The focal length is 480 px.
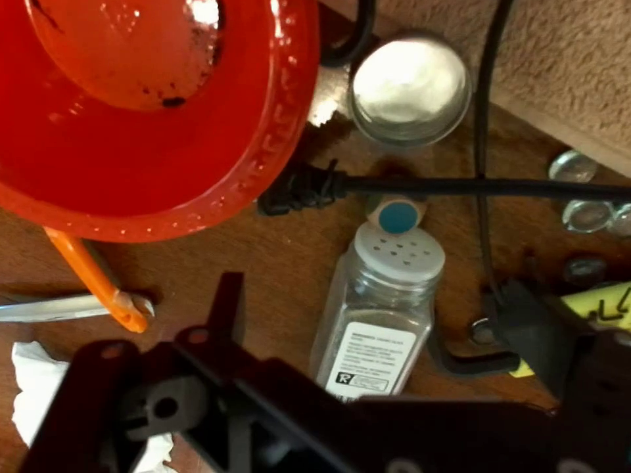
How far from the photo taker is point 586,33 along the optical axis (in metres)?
0.172

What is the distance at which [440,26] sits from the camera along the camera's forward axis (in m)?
0.172

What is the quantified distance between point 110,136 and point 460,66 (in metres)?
0.137

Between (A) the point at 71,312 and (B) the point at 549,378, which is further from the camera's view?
(A) the point at 71,312

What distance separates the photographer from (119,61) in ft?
0.612

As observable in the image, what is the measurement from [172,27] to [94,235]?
85 mm

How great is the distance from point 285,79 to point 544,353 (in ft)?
0.354

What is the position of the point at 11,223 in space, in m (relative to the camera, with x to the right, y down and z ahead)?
(-0.156, -0.007, 0.237)

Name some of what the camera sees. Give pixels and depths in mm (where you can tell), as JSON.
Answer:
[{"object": "clear shaker", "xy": [383, 316]}, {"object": "orange handle", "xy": [94, 278], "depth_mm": 234}, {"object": "spoon", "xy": [15, 311], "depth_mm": 259}]

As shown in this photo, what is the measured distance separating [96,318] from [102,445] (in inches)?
8.63

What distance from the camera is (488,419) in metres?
0.093

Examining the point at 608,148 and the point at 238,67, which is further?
the point at 608,148

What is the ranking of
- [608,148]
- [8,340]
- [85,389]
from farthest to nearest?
[8,340], [608,148], [85,389]

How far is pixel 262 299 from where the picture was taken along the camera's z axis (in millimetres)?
260

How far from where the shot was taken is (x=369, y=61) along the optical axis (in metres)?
0.175

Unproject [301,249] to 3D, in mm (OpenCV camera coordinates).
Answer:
(-7, 7, 239)

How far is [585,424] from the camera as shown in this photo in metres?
0.082

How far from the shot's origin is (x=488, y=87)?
178 millimetres
